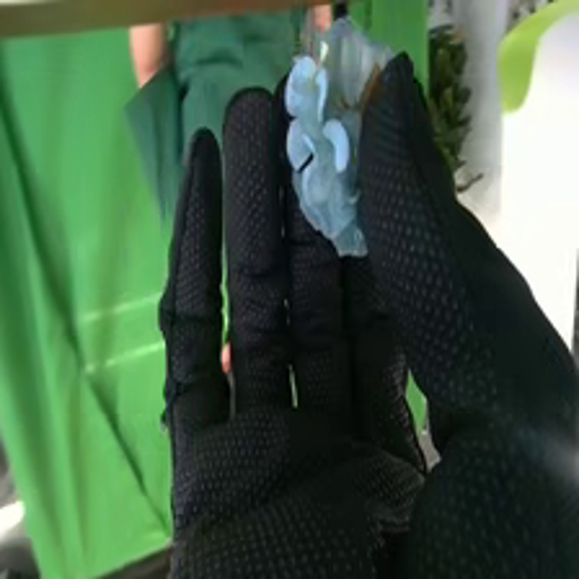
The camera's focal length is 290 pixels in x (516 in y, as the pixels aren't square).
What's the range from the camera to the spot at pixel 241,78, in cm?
The spot at pixel 241,78 sits about 66.5 centimeters away.

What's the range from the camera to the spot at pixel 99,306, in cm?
The spot at pixel 99,306 sits about 112.3 centimeters away.

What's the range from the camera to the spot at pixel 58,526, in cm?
The spot at pixel 58,526 sits about 119.6 centimeters away.

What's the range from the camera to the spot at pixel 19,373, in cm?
The spot at pixel 19,373 sits about 108.2 centimeters away.

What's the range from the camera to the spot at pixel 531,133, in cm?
The spot at pixel 531,133 sits about 264.6 centimeters away.

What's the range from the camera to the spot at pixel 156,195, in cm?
The spot at pixel 156,195 sits about 72.2 centimeters away.

